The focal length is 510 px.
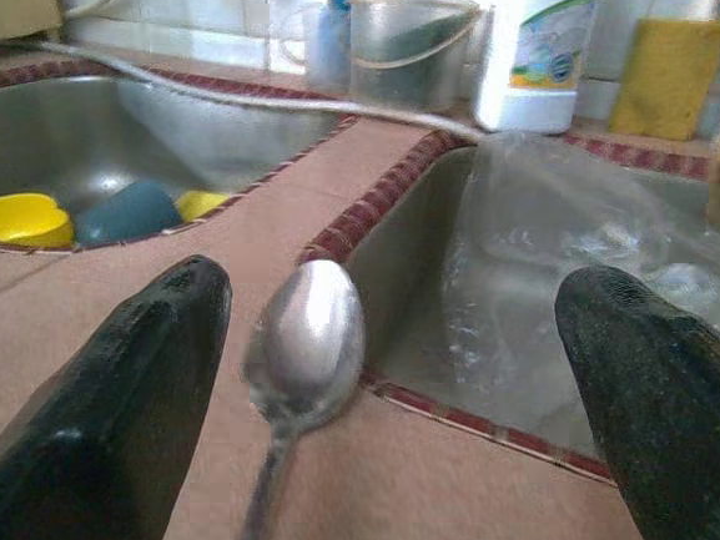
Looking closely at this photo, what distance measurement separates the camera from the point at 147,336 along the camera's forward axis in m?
0.068

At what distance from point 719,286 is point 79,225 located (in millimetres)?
549

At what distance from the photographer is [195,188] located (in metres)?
0.597

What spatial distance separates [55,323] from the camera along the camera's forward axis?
198 mm

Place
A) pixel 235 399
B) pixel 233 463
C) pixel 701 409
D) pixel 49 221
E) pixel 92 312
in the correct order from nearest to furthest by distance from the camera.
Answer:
pixel 701 409
pixel 233 463
pixel 235 399
pixel 92 312
pixel 49 221

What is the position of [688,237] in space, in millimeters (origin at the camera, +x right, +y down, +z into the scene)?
(260, -26, 402)

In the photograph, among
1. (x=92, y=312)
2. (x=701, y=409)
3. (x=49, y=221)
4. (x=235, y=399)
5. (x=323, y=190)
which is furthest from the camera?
(x=49, y=221)

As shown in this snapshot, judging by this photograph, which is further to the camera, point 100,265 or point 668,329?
point 100,265

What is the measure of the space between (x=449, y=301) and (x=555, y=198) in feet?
0.378

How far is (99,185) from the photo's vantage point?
0.623 metres

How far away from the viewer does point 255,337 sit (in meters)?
0.181

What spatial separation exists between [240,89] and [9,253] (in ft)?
1.123

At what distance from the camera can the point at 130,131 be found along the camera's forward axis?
59.8cm

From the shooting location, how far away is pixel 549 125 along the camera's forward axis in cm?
41.9

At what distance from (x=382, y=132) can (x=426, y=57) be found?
6.9 centimetres

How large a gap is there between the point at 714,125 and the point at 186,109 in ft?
1.674

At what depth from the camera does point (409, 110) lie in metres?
0.426

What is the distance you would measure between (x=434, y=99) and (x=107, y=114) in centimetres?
40.7

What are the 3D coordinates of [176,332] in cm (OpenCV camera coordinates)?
(-2.7, 0.9, 7.4)

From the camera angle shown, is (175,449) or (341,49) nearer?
(175,449)

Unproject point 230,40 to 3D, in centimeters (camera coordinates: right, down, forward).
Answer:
(-15.6, -27.6, 59.1)

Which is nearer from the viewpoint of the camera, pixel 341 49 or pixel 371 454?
pixel 371 454

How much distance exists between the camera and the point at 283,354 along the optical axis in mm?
165
